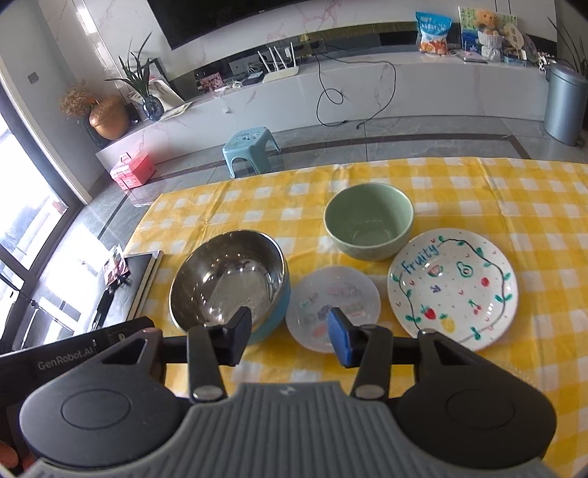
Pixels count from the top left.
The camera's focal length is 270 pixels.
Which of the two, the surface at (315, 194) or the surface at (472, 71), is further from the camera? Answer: the surface at (472, 71)
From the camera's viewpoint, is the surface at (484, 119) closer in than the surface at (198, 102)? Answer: yes
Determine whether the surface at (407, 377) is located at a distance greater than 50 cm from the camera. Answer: no
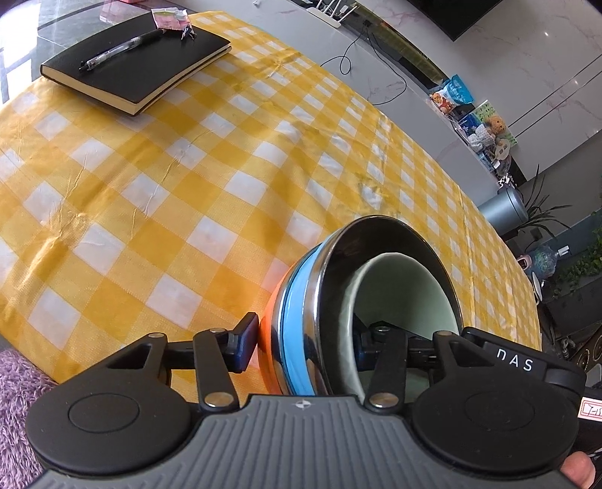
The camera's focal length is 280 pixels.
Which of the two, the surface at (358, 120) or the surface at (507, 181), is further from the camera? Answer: the surface at (507, 181)
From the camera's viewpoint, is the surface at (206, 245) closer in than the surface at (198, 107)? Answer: yes
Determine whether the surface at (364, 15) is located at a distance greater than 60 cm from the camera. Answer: yes
